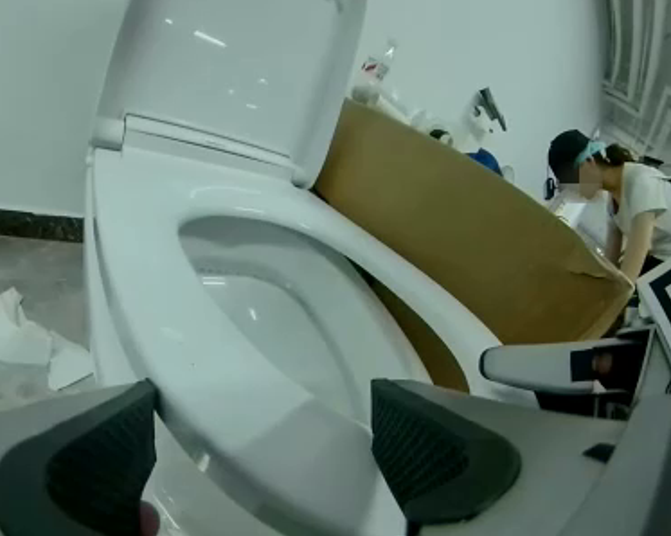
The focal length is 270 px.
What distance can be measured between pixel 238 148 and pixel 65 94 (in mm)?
468

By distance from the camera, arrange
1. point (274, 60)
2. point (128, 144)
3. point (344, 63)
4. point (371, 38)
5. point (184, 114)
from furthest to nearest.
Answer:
point (371, 38), point (344, 63), point (274, 60), point (184, 114), point (128, 144)

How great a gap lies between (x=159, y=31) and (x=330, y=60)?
11.84 inches

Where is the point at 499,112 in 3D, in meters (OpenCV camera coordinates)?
(0.824, -0.721, 1.170)

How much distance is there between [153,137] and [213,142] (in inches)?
3.62

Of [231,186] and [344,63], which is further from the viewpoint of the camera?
[344,63]

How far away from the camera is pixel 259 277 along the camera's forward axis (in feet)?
1.479

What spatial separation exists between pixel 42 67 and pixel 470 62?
1406 mm

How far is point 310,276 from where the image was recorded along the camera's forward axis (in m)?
0.440

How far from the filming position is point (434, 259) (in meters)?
0.388

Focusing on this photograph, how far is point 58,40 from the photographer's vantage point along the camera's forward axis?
0.864 ft

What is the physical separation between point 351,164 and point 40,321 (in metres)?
0.758

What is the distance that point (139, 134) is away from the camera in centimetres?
26.9

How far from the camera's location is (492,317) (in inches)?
13.19

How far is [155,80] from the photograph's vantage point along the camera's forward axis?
0.887ft

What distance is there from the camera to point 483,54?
3.099ft

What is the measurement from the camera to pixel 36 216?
44.8cm

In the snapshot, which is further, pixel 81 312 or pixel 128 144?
pixel 81 312

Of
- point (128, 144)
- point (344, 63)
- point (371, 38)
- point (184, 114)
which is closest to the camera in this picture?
point (128, 144)

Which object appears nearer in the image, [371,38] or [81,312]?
[81,312]

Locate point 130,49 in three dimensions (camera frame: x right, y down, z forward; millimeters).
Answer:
(-242, -282, 219)

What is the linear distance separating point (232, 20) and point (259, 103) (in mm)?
140

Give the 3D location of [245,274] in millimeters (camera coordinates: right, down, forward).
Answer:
(-149, 12, 438)
